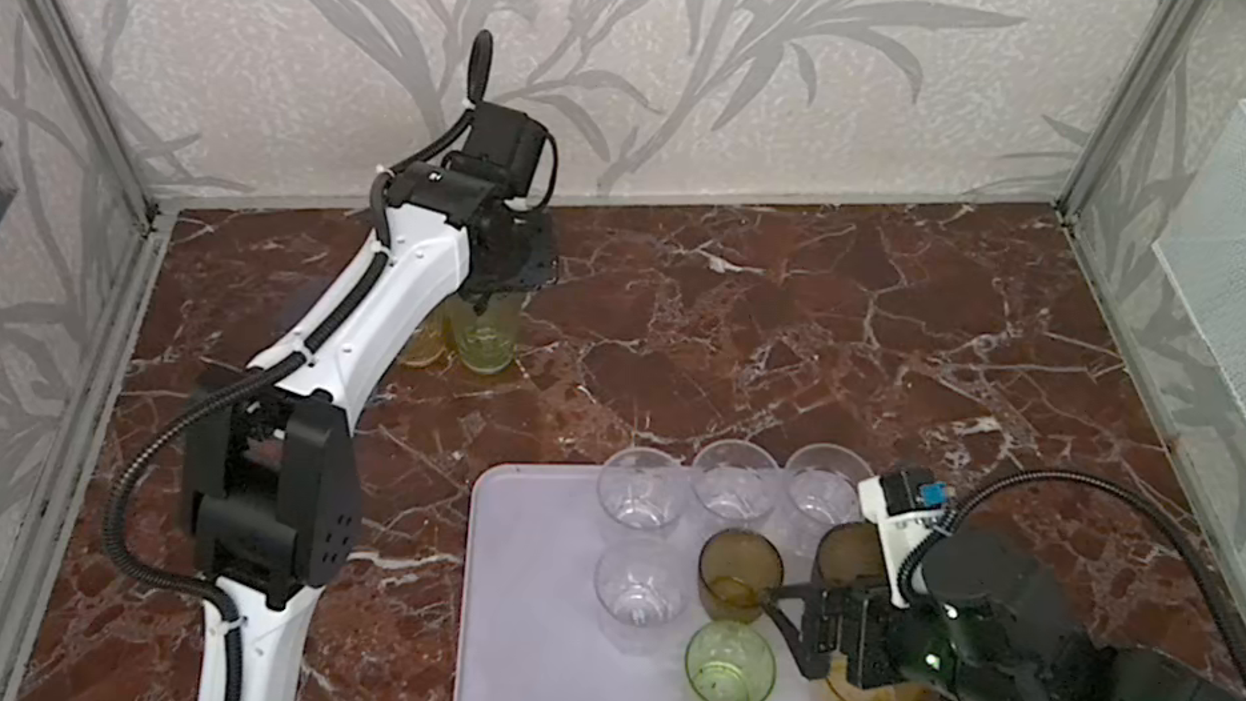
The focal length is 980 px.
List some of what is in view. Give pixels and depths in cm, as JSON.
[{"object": "green cup back", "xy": [730, 664], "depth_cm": 86.2}, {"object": "lilac plastic tray", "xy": [573, 625], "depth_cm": 89.3}, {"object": "clear cup", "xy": [736, 483], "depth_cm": 93.7}, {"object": "clear cup", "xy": [640, 487], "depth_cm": 92.7}]
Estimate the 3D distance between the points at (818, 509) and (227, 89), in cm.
80.7
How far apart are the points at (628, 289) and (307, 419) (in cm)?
65.0
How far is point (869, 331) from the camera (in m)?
1.119
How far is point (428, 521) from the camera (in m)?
0.968
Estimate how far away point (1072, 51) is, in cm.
112.4
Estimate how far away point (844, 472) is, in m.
0.931
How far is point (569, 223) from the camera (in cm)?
122.6
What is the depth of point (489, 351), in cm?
106.9
